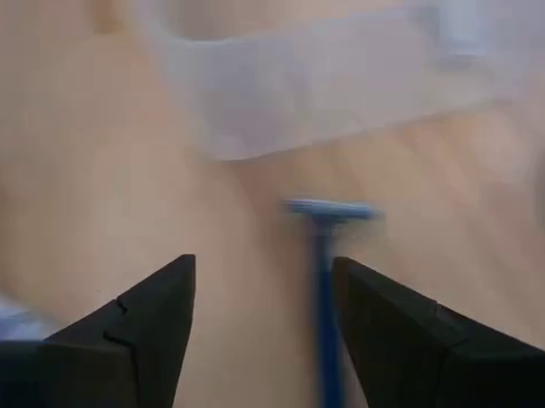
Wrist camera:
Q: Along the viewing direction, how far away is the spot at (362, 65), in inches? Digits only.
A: 8
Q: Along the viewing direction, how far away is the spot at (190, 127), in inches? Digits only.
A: 7
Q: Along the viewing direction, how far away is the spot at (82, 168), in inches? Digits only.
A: 7
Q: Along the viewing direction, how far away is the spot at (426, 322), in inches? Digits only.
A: 3
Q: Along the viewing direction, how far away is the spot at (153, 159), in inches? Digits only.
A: 7
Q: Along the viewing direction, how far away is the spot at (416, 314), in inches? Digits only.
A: 3
